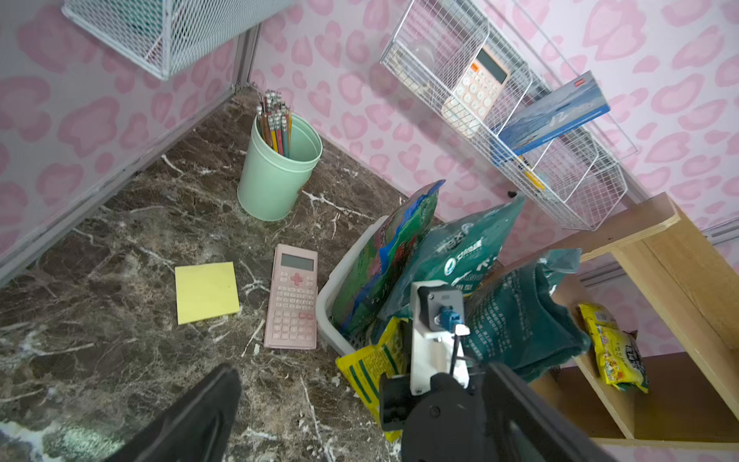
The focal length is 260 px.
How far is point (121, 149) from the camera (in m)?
0.43
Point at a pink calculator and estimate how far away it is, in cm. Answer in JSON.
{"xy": [291, 312], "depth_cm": 41.4}
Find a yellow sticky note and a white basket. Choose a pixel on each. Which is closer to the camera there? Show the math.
Yellow sticky note: pixel (206, 283), depth: about 37.9 cm
White basket: pixel (163, 34), depth: about 21.8 cm
Comparison: 21.8 < 37.9
Closer: white basket
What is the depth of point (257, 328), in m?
0.39
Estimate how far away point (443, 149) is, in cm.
68.3
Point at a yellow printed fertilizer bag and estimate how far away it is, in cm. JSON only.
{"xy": [381, 358], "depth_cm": 28.8}
